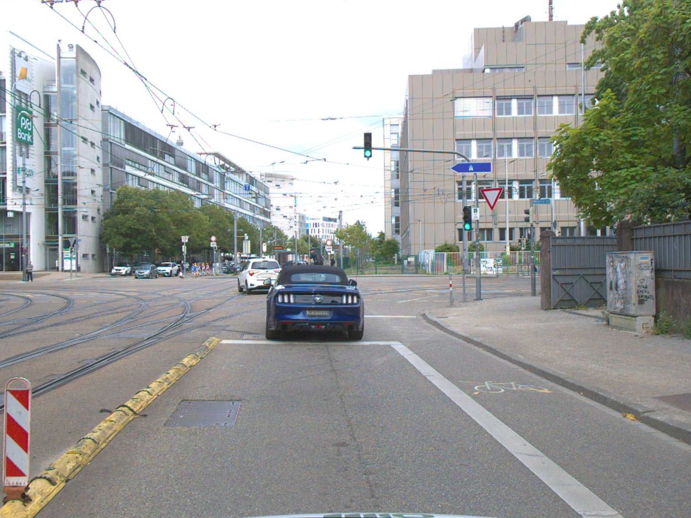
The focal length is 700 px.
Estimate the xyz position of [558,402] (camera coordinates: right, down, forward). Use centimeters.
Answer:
(233, 149, 765)

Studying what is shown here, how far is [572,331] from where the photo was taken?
1309 centimetres

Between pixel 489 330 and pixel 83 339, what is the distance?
326 inches

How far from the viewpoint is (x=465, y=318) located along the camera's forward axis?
672 inches

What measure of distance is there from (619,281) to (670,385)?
5461 mm

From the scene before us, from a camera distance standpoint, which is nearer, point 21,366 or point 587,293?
point 21,366

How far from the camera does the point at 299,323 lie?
12.4 meters

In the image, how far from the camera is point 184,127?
20.7 meters

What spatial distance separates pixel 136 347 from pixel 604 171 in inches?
634

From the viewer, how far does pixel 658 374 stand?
335 inches

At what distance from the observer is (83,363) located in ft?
34.1

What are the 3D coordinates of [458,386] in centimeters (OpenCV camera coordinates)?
(137, 149, 855)

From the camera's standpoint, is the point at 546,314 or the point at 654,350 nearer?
the point at 654,350

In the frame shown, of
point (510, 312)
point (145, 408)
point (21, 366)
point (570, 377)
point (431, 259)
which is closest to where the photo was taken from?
point (145, 408)

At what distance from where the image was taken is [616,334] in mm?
12174

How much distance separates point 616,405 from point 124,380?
584 cm

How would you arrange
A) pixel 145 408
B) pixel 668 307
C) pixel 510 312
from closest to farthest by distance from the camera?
pixel 145 408, pixel 668 307, pixel 510 312

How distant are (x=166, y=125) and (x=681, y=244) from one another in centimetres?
1446

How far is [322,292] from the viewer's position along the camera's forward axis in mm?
12536

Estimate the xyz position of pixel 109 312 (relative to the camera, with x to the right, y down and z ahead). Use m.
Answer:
(-7.06, 1.53, 20.81)

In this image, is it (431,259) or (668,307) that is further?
(431,259)

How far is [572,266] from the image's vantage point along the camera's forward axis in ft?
58.9

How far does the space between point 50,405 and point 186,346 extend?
15.9 feet
